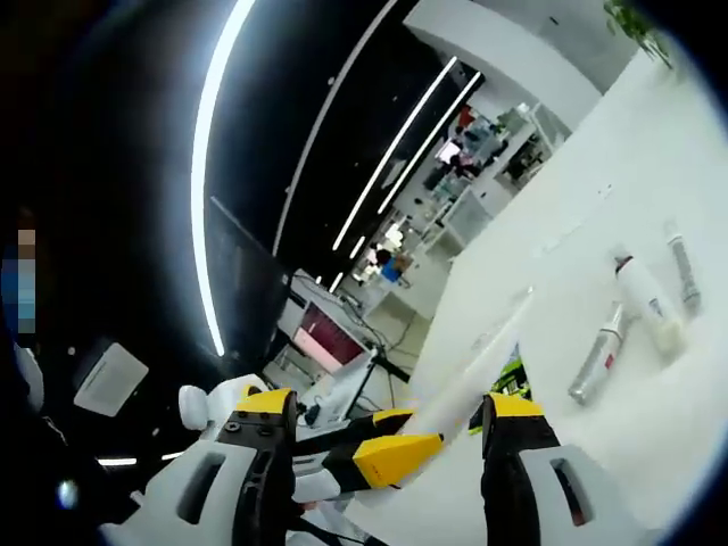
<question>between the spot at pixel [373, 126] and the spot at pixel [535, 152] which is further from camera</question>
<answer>spot at pixel [373, 126]</answer>
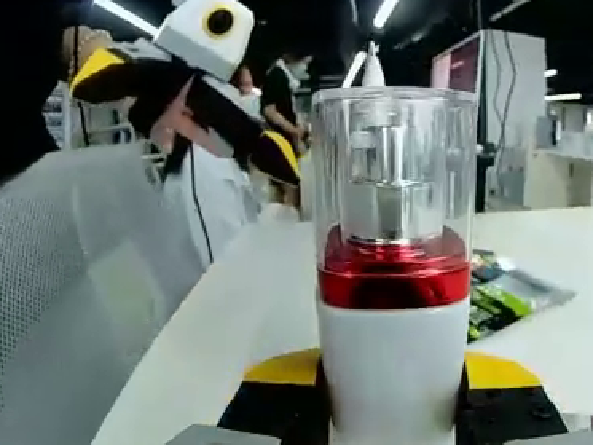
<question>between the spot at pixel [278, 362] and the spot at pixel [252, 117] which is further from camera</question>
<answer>spot at pixel [252, 117]</answer>
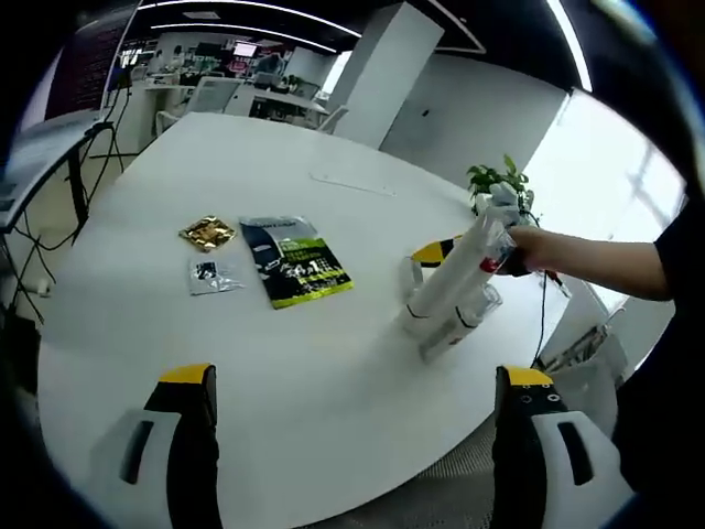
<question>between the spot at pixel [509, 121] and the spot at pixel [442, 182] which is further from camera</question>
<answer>spot at pixel [509, 121]</answer>
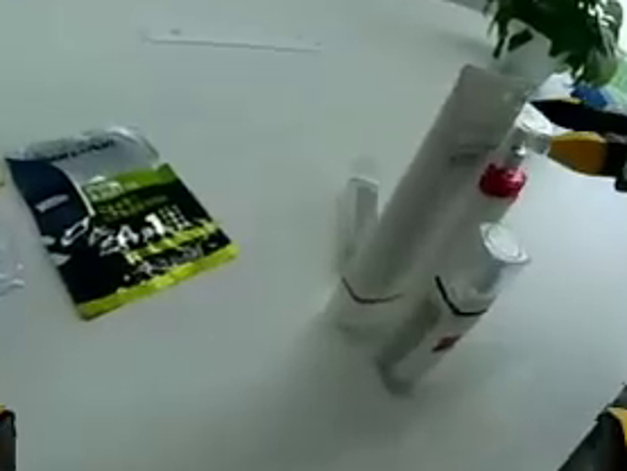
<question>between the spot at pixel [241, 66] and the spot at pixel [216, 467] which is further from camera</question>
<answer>spot at pixel [241, 66]</answer>
